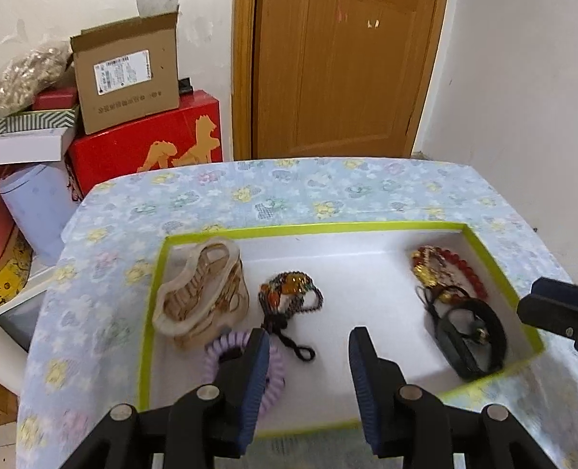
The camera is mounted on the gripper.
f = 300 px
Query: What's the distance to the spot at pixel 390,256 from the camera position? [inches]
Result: 10.1 in
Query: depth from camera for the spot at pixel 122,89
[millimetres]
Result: 539 mm
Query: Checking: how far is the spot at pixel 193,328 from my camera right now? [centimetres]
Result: 16.4 cm
